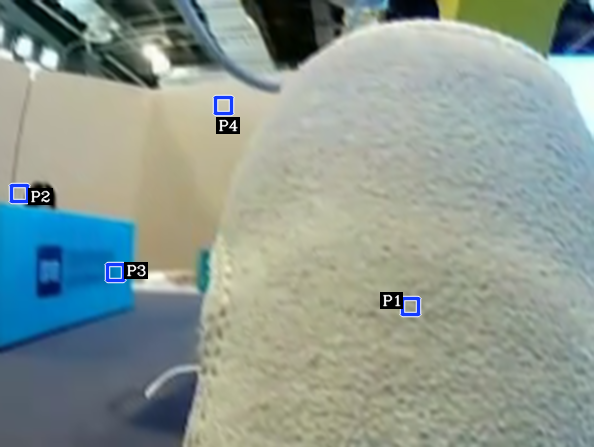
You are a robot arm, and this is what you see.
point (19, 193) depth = 2.23 meters.
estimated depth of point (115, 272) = 0.67 meters.
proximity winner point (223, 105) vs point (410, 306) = Point (410, 306).
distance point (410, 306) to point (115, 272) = 0.69 meters.
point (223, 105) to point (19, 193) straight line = 1.25 meters.
